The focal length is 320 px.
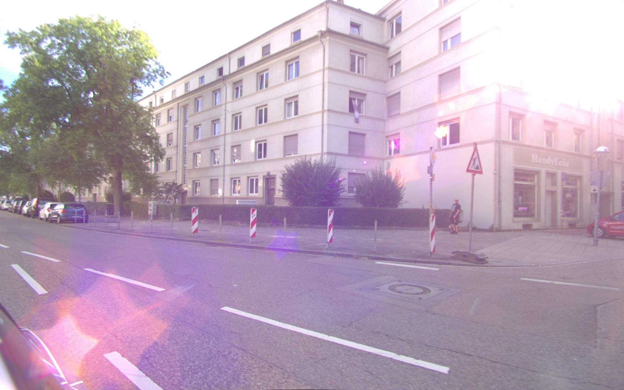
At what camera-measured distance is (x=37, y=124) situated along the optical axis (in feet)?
82.3

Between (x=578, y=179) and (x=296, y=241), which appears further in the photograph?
(x=578, y=179)

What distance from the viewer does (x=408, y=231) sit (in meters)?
15.7

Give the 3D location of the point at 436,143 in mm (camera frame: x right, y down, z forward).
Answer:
(8363, -3159, 20973)

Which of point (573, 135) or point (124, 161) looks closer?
point (573, 135)

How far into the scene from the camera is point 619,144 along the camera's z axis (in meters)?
24.3

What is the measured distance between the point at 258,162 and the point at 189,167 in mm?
12356

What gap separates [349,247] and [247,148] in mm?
20984

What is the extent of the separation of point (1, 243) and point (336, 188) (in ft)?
48.9

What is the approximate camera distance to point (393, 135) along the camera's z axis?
2474 cm

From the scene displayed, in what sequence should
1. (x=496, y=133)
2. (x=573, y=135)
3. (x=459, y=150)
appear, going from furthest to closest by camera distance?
(x=573, y=135), (x=459, y=150), (x=496, y=133)

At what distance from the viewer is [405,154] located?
77.0 feet

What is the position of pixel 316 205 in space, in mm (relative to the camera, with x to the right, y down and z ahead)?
(519, 634, 18167)

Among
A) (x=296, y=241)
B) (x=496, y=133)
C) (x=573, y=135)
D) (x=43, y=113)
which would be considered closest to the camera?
(x=296, y=241)

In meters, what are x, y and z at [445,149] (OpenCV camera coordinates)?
(8.65, -2.70, 20.26)

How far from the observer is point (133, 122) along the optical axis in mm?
25515

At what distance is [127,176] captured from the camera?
2706 cm

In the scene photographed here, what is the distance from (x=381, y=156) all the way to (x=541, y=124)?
402 inches

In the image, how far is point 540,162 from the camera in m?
19.4

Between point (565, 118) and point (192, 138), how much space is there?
33.4m

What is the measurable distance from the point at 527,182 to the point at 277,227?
14919mm

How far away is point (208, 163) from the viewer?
3399 centimetres

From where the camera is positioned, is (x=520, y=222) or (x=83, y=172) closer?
(x=520, y=222)
